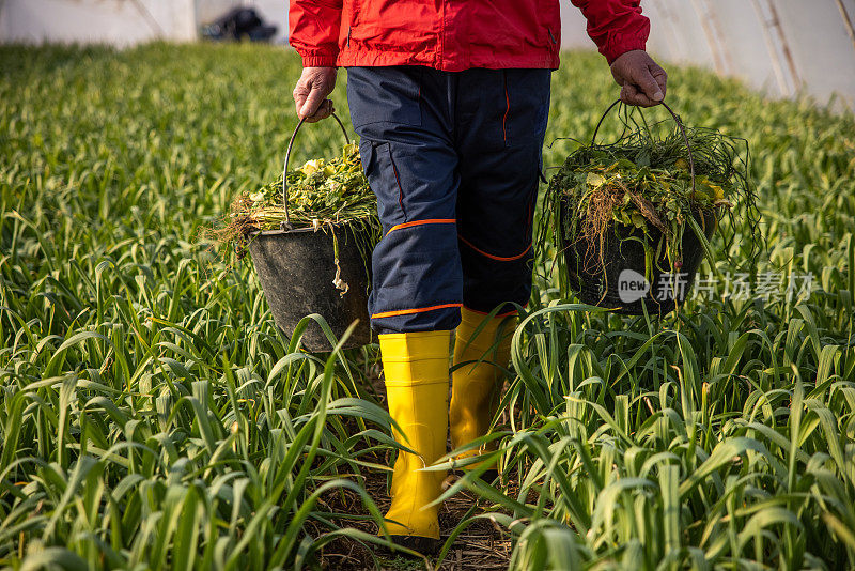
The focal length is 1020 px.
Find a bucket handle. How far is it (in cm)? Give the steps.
Pixel: (288, 159)
Edge pixels: (279, 227), (330, 113)
Size in the image = √((330 - 279)² + (227 - 113)²) = 125 px
True size ≈ 22.7 cm
Depth = focal length × true size / size in the image = 1020 × 22.7 / 125 = 185.2 cm
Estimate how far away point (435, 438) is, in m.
1.761
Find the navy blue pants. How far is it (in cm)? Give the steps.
Pixel: (450, 188)
Edge pixels: (444, 327), (454, 73)
Size in the image = √((454 - 444)² + (327 - 73)²) = 254 px
True size ≈ 44.2 cm
Depth = focal length × true size / size in the image = 1020 × 44.2 / 254 = 177.5 cm
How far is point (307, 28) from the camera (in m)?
1.853
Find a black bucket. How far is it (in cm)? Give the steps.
Pixel: (313, 277)
Edge pixels: (294, 129), (345, 348)
Size in the image = √((345 - 294)² + (348 - 129)²) = 225 px
True size ≈ 41.8 cm
Depth = focal length × true size / size in the image = 1020 × 41.8 / 225 = 189.5 cm
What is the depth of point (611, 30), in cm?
186.6
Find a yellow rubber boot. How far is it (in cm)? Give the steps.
Pixel: (419, 430)
Edge pixels: (417, 334), (417, 550)
Size in the image = 550 - 334 = 216 px
True size ≈ 36.9 cm
Depth = focal length × true size / size in the image = 1020 × 36.9 / 216 = 174.2 cm
